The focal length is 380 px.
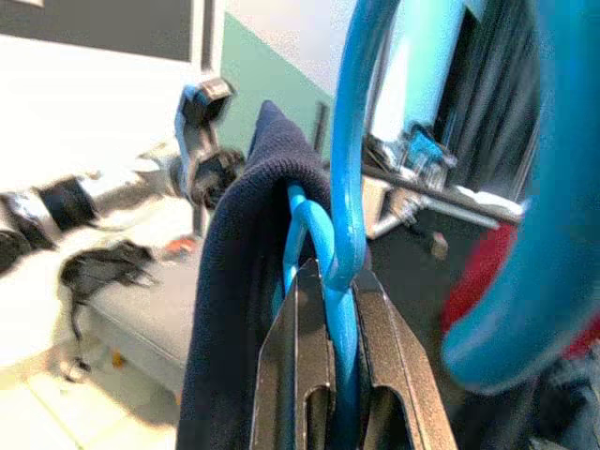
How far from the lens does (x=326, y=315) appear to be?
0.238 ft

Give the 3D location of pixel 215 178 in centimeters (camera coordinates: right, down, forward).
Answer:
(-7.8, -3.4, 36.0)

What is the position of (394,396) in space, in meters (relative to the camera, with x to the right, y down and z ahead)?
(0.016, 0.030, 0.061)

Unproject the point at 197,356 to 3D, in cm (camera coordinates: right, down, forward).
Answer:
(-3.3, 4.6, 12.3)

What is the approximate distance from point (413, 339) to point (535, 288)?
0.025m

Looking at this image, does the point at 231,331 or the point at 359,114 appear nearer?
the point at 359,114

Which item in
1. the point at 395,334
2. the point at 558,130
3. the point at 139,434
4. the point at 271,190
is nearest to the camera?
the point at 558,130

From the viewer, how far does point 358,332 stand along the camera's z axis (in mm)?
70

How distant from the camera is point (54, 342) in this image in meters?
0.995

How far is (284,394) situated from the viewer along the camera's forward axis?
2.39 inches

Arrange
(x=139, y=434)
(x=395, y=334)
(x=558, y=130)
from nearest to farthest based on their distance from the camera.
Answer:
1. (x=558, y=130)
2. (x=395, y=334)
3. (x=139, y=434)

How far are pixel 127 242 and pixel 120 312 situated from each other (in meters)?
0.205

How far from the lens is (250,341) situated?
0.127 m

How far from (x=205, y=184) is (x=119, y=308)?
0.707 metres

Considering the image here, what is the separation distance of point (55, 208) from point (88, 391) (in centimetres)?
85.8

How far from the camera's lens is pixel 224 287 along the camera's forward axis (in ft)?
0.399

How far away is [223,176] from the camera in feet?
1.191

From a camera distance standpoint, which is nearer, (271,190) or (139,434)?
(271,190)

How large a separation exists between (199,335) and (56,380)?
1.158 m

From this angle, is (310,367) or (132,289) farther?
(132,289)

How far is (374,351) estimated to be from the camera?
66mm

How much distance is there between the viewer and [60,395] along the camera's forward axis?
98.4 cm

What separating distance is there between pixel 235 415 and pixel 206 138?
0.277 metres
